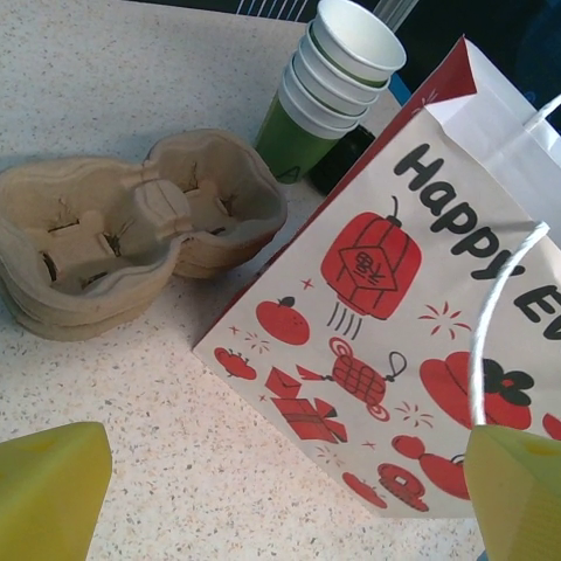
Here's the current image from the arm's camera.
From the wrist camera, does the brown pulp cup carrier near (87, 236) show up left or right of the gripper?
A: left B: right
A: left

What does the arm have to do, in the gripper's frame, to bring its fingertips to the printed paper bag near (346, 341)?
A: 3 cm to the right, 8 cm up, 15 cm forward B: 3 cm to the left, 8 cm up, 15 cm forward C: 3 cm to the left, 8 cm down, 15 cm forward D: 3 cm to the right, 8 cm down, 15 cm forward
D: 3 cm to the right, 8 cm down, 15 cm forward

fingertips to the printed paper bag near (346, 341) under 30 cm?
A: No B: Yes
B: Yes

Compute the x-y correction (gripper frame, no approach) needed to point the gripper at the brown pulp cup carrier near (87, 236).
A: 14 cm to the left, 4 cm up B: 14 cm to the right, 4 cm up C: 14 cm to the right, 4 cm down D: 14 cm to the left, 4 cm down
D: 14 cm to the left, 4 cm down

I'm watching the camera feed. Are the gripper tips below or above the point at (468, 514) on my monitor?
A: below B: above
B: above

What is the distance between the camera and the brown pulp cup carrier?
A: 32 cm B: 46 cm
A: 32 cm

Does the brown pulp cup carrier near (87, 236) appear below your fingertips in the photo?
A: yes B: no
B: no

